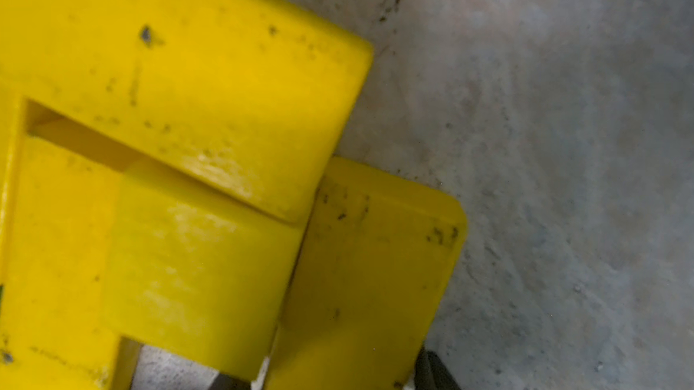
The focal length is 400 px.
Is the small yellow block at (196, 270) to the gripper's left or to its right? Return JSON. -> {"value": "left"}
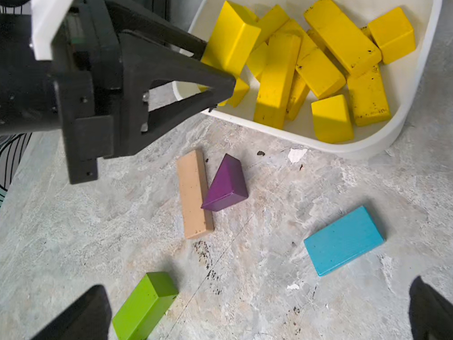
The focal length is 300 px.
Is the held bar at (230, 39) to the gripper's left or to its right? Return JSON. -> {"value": "left"}
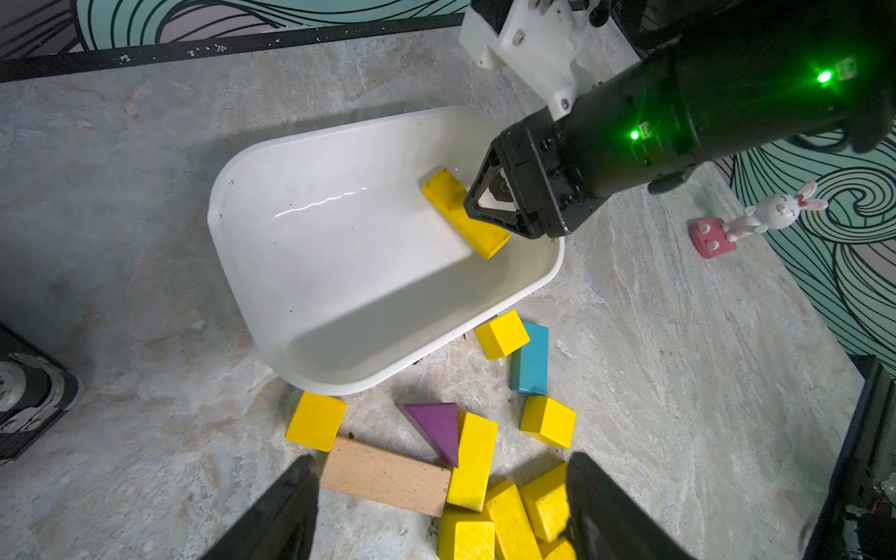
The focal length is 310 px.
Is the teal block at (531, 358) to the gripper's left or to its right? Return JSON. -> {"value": "right"}
